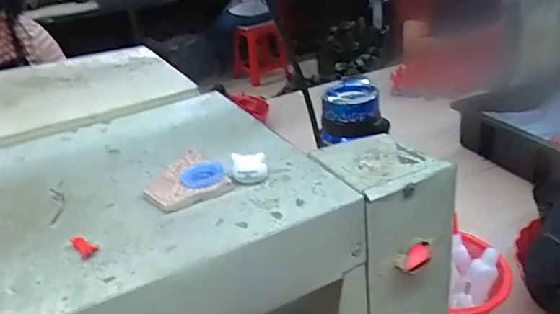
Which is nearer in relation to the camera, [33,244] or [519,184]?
[33,244]

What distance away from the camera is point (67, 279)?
10.85 inches

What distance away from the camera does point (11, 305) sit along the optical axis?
0.260 metres

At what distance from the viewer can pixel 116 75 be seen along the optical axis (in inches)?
25.61

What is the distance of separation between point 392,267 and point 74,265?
22.6 centimetres

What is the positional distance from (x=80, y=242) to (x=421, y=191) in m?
0.235

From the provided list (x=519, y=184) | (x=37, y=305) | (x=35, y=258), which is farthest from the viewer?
(x=519, y=184)

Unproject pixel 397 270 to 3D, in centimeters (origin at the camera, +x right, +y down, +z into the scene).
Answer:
(9.1, 8.8, 36.6)

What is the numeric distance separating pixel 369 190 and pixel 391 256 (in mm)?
62

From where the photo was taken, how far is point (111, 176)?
0.385 meters

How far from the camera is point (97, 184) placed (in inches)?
14.65

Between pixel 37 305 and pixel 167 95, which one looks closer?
pixel 37 305

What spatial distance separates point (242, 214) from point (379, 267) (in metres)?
0.117

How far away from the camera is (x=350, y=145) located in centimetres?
39.4

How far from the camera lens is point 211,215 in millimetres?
319

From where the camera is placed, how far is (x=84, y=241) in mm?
298

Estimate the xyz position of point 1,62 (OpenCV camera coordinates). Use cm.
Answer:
(-67.5, -23.0, 114.4)

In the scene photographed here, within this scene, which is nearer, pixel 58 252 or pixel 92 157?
pixel 58 252

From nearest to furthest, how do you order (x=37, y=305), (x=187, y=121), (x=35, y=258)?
(x=37, y=305)
(x=35, y=258)
(x=187, y=121)

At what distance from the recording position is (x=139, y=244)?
298 mm

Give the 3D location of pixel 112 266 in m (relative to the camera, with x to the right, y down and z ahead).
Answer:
(-0.100, 0.066, 0.282)

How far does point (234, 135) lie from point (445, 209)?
0.196m

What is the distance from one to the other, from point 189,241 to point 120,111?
291 millimetres
